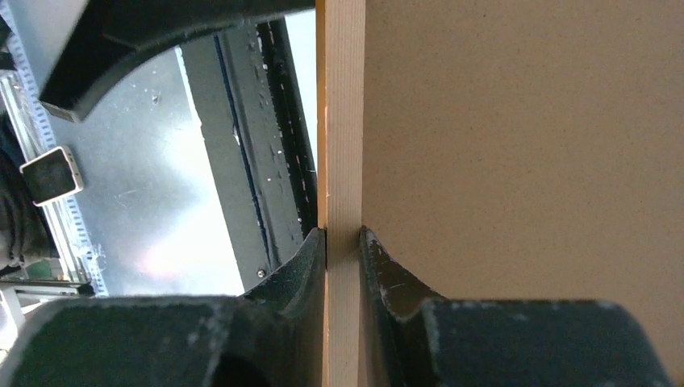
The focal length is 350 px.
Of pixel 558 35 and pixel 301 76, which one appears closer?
pixel 558 35

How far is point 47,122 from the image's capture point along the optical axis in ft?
1.94

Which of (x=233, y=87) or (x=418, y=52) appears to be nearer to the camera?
(x=418, y=52)

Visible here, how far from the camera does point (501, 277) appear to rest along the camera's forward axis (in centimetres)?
18.3

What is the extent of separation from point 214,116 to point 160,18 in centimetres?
31.8

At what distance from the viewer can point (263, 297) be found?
0.248ft

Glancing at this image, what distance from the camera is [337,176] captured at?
125 millimetres

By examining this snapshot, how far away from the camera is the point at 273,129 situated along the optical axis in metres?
0.40

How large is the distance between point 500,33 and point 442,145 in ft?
0.20

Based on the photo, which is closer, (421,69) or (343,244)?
(343,244)

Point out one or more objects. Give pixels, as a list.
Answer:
- brown board [524, 145]

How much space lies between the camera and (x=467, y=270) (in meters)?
0.18

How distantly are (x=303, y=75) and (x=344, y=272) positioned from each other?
0.950 ft

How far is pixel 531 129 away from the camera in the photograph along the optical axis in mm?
171

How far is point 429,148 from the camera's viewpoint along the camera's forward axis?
0.16 metres

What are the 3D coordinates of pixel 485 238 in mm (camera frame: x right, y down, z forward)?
(71, 22, 175)

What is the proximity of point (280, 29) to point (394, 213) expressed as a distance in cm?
29.6

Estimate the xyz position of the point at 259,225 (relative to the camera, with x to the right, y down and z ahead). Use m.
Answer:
(-0.109, 0.039, 0.443)
